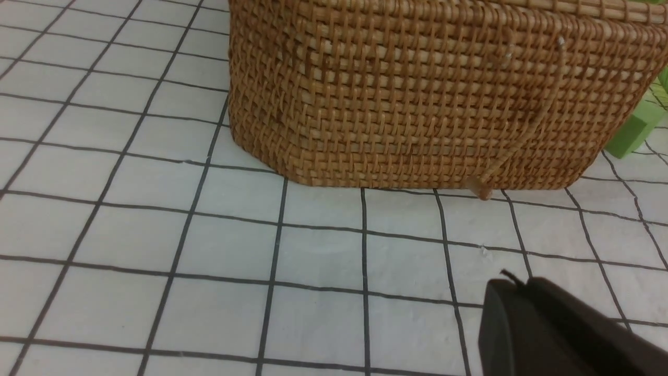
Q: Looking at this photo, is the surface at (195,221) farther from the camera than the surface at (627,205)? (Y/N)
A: N
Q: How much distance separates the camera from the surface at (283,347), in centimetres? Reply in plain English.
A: Approximately 22 cm.
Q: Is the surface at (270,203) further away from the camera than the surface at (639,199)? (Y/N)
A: N
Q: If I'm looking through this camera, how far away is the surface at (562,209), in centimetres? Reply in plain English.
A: Roughly 32 cm from the viewpoint.
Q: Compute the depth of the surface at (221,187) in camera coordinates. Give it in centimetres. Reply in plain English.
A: I'd say 28 cm.
